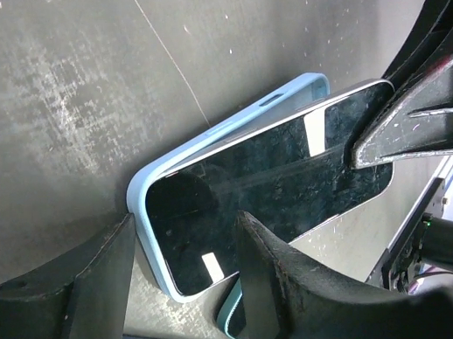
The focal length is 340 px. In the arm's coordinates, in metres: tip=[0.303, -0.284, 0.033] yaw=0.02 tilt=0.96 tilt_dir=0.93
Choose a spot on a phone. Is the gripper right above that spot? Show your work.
Phone: at (287, 174)
Going straight down, the gripper lands at: (179, 219)
Gap right in the image ≈ 0.056 m
Gap up in the image ≈ 0.016 m
Image right, in the arm's axes = (cos(yaw), sin(yaw)) = (cos(0.02), sin(0.02)) = (1.000, 0.020)
Image up, in the arm's axes = (-sin(yaw), cos(yaw)) = (-0.020, 1.000)
Move = gap right × image right + gap up × image up = 0.056 × (1.000, 0.020) + 0.016 × (-0.020, 1.000) = (0.056, 0.017) m
Target = tip + move = (0.303, -0.284) + (0.056, 0.017) = (0.359, -0.267) m
Length of the move = √(0.056² + 0.017²) = 0.059 m
Lined up (within 0.02 m)? 0.059 ≥ 0.02, so no
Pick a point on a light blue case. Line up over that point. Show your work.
Light blue case: at (310, 86)
Going straight down, the gripper lands at: (179, 219)
Gap right in the image ≈ 0.105 m
Gap up in the image ≈ 0.063 m
Image right, in the arm's axes = (cos(yaw), sin(yaw)) = (cos(0.02), sin(0.02)) = (1.000, 0.020)
Image up, in the arm's axes = (-sin(yaw), cos(yaw)) = (-0.020, 1.000)
Move = gap right × image right + gap up × image up = 0.105 × (1.000, 0.020) + 0.063 × (-0.020, 1.000) = (0.104, 0.065) m
Target = tip + move = (0.303, -0.284) + (0.104, 0.065) = (0.407, -0.219) m
Length of the move = √(0.104² + 0.065²) = 0.123 m
Lined up before the move (within 0.02 m)? 0.123 ≥ 0.02, so no
